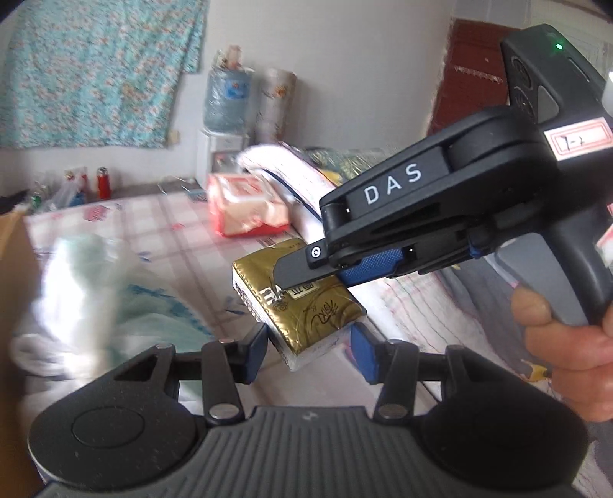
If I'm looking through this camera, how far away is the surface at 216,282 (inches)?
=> 14.3 inches.
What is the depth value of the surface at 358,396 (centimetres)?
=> 26.0 centimetres.
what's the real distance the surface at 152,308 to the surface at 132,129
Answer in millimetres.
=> 1809 millimetres.
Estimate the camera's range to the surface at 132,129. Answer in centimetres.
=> 143.3 centimetres.
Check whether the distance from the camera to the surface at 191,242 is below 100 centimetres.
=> Yes.
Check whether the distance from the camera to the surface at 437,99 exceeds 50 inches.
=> Yes.
